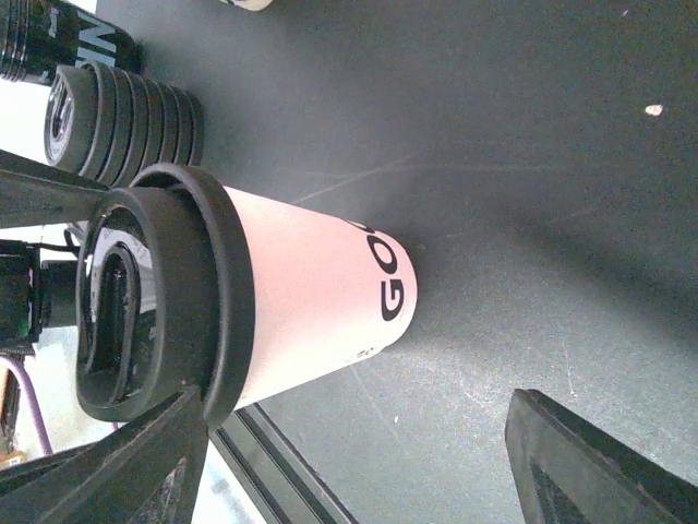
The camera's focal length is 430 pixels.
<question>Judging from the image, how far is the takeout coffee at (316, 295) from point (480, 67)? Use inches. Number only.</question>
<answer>4.8</answer>
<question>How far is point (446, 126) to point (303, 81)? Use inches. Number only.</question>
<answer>4.2</answer>
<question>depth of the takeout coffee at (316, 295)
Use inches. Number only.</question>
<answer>5.4</answer>
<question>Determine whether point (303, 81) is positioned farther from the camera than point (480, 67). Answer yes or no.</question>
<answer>Yes</answer>
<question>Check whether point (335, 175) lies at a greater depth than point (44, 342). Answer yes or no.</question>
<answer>No</answer>
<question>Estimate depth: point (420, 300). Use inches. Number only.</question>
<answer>7.8</answer>
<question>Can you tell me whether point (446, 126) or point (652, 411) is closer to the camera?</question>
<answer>point (652, 411)</answer>
